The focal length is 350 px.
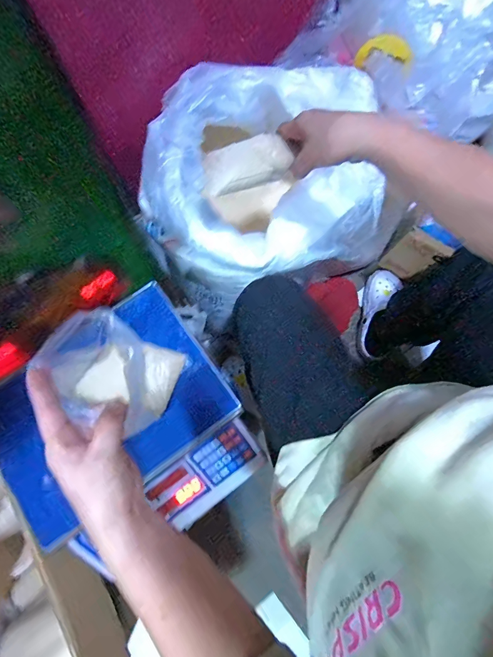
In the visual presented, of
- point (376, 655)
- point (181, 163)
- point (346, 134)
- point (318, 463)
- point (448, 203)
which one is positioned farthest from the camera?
point (181, 163)

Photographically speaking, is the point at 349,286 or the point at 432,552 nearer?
the point at 432,552

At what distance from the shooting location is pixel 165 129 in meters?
0.508

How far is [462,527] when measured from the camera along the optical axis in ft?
0.679

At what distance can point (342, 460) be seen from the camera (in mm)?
395

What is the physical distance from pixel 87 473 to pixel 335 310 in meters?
0.804

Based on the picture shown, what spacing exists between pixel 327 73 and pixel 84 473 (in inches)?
25.11

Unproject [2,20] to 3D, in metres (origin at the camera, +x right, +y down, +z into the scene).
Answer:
(-0.373, -0.472, 0.539)

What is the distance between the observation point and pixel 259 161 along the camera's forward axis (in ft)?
1.350

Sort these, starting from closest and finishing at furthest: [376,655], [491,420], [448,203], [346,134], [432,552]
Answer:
1. [376,655]
2. [432,552]
3. [491,420]
4. [448,203]
5. [346,134]

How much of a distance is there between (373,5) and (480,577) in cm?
75.8

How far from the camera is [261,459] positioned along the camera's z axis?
54.2 cm

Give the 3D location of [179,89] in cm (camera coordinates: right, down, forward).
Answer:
(-9.5, -33.8, 49.8)

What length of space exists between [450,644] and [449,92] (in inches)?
28.49

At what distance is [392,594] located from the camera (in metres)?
0.196

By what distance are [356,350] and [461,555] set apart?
73.5 cm

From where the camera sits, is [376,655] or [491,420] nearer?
[376,655]

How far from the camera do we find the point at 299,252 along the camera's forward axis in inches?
21.66

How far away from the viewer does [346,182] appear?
1.849ft

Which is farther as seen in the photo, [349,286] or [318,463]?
[349,286]

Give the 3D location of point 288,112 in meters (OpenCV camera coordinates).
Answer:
(0.067, -0.343, 0.559)

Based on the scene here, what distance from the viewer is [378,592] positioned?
0.199m

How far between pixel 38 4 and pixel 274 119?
0.481 meters
